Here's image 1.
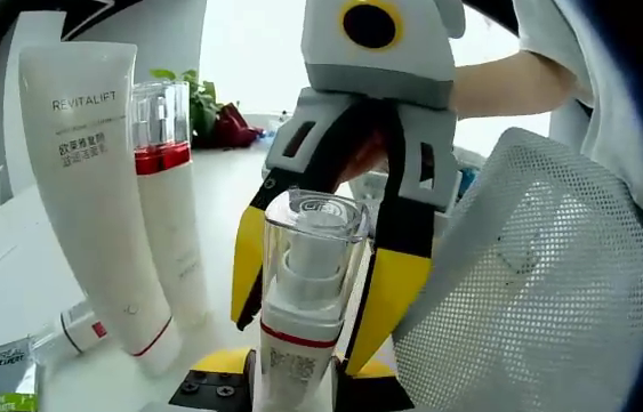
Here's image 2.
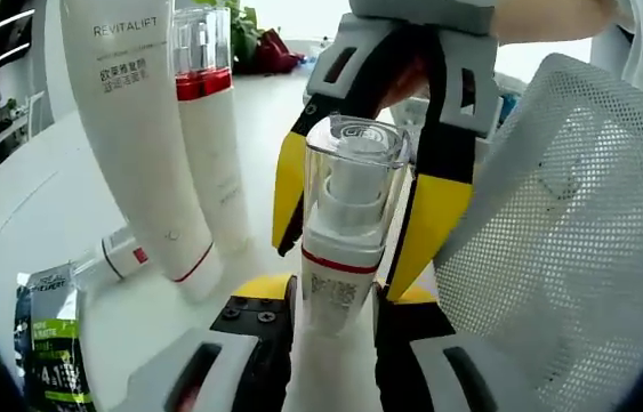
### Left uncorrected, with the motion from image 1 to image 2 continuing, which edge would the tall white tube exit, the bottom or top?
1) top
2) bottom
1

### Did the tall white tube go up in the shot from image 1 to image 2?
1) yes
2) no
1

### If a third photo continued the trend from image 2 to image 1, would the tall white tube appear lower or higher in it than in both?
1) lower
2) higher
1

